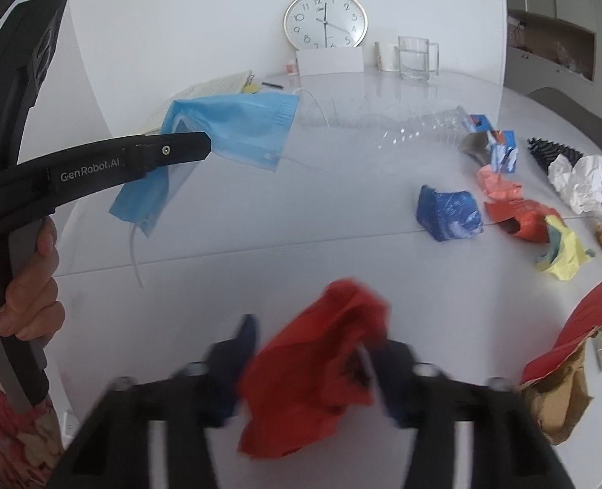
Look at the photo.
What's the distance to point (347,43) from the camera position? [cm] 60.4
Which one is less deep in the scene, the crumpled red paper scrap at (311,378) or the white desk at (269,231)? crumpled red paper scrap
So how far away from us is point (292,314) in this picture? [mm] 151
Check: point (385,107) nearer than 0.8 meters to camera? yes
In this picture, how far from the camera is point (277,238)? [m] 0.197
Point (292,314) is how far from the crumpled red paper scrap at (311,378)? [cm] 6.5
